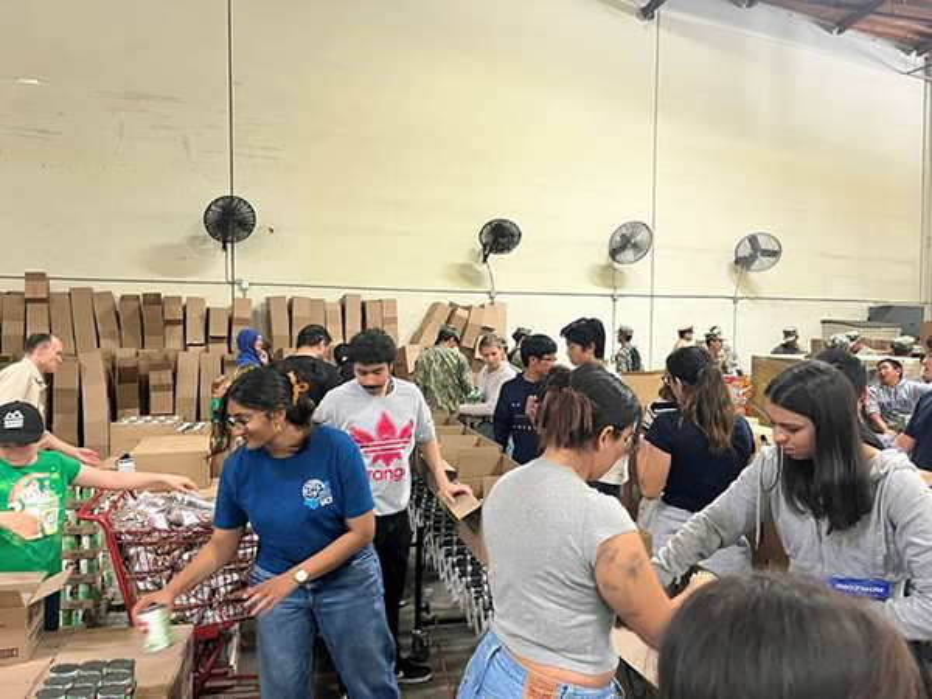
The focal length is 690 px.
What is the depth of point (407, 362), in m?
7.270
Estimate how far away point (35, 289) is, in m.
6.609
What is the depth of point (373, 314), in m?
7.676
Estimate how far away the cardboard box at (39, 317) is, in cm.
658.6
